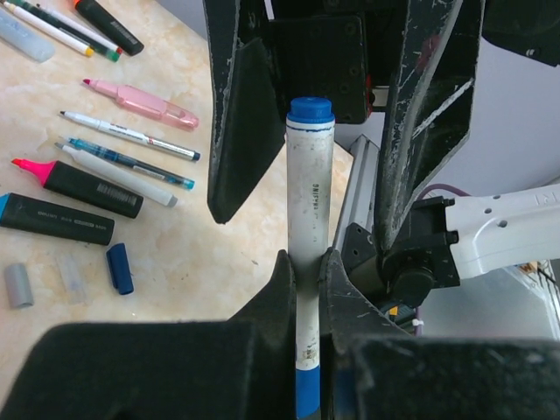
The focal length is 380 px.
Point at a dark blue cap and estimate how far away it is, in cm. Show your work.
Position in the image: (116, 257)
Endpoints: (114, 245), (124, 294)
Apparent size = √((124 − 114)² + (294 − 245)²) = 50 px
True size ≈ 4.1 cm
Distance = focal length × true size ÷ apparent size = 380 × 4.1 ÷ 50 = 31.2 cm
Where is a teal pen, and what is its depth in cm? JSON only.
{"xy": [83, 144], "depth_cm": 33.9}
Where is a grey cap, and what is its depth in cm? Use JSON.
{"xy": [16, 275], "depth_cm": 25.8}
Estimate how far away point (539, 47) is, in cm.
20.6
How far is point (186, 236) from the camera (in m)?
0.364
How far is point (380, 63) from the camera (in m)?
0.171
